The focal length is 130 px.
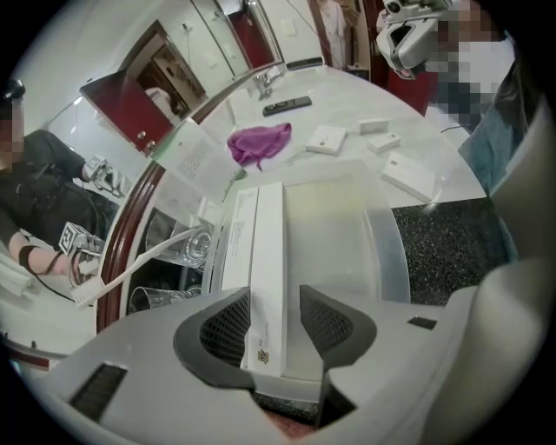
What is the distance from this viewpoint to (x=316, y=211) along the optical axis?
0.427 feet

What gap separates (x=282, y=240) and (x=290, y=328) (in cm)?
8.2

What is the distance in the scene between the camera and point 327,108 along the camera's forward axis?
29.8 centimetres

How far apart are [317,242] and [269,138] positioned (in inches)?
9.65

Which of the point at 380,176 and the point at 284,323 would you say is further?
the point at 380,176

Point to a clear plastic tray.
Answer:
(392, 252)

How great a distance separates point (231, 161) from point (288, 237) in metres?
0.191

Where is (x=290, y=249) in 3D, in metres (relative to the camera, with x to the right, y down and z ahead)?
(0.016, 0.028, 0.119)

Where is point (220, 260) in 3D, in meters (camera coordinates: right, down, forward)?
(-0.056, 0.043, 0.129)

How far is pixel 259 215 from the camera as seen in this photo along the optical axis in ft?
0.448

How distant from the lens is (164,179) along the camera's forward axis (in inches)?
6.89

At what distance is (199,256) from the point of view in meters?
0.181

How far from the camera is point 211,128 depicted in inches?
11.59

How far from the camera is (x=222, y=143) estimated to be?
343 millimetres

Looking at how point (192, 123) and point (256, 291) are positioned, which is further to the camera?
point (192, 123)

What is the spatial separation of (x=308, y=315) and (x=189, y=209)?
0.254 m

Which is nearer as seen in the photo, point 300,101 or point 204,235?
point 204,235

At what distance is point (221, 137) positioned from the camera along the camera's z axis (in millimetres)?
339
